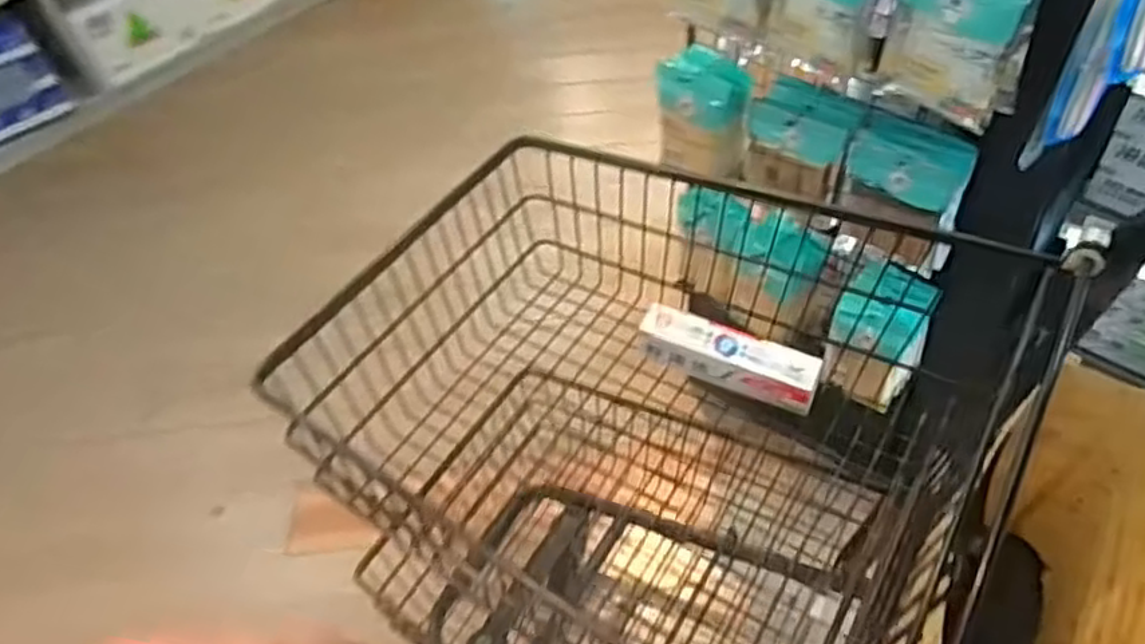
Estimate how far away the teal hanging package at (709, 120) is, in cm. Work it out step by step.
Opposite edges: (701, 45), (702, 178)
Physical span ≈ 17.7 cm
Span in the image = √((702 − 701)² + (178 − 45)²) = 133 px
Focal length ≈ 860 px
Distance = focal length × physical span ÷ span in the image = 860 × 17.7 ÷ 133 = 114.5 cm
